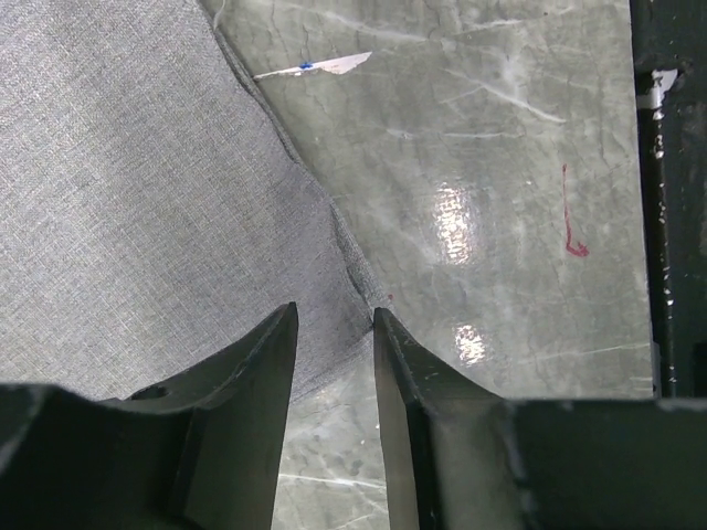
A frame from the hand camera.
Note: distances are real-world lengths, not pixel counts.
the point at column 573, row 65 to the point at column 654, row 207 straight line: 0.070 m
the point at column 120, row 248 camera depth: 0.178 m
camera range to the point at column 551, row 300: 0.191 m
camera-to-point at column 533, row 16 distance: 0.168 m
